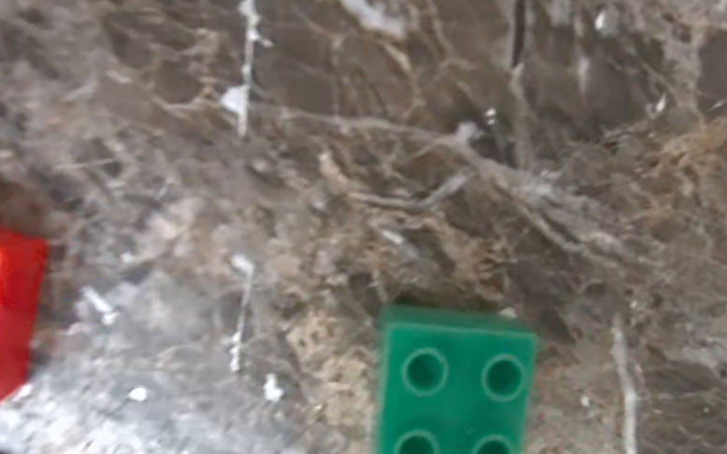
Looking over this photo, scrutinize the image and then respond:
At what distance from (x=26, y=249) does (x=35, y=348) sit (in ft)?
0.075

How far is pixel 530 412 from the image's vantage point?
148 millimetres

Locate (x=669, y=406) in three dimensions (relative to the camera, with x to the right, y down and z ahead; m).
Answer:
(0.077, 0.042, 0.149)

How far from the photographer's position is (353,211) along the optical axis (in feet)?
0.469

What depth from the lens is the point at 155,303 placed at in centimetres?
14.3

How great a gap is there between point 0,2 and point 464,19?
0.091 meters

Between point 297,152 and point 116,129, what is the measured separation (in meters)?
0.037

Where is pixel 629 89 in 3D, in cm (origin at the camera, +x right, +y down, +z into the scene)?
(6.0, -2.7, 14.4)

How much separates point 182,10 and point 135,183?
34 mm

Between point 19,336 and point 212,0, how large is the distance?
0.246 ft

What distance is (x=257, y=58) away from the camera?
140mm

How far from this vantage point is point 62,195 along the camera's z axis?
0.460ft

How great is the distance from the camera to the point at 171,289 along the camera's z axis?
14.2 cm

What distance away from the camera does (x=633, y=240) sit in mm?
146

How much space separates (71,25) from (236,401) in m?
0.079

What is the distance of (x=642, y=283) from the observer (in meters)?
0.147

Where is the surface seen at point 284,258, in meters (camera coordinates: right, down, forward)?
(-0.017, 0.007, 0.143)

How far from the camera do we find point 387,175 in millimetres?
143
